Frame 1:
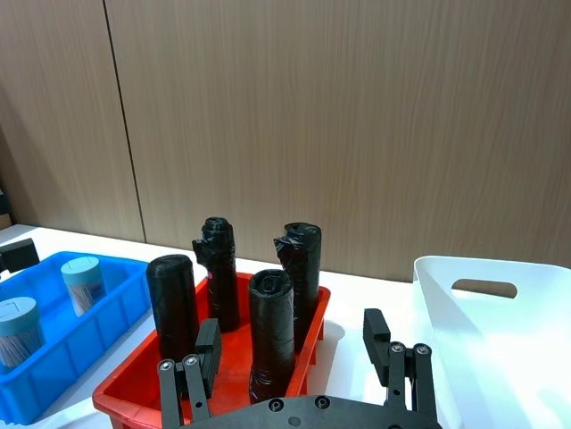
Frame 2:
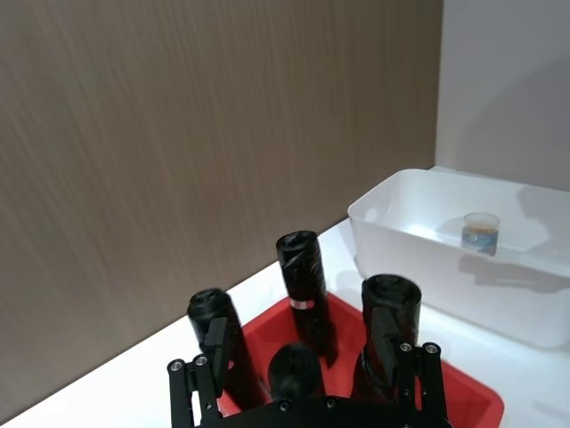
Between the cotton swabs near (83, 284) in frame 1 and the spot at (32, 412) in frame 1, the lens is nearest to the spot at (32, 412) in frame 1.
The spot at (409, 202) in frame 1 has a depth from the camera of 56 centimetres.
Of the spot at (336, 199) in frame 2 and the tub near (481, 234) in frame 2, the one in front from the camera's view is the tub near (481, 234) in frame 2.
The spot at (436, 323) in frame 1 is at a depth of 48 centimetres.
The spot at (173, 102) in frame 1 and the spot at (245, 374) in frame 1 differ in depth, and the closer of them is the spot at (245, 374) in frame 1.
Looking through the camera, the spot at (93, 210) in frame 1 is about 78 centimetres away.
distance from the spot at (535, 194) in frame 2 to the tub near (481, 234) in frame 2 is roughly 10 centimetres
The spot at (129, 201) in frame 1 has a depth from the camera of 74 centimetres.
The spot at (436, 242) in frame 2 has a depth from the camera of 42 centimetres.
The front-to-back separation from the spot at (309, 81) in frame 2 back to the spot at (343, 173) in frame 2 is 11 centimetres.
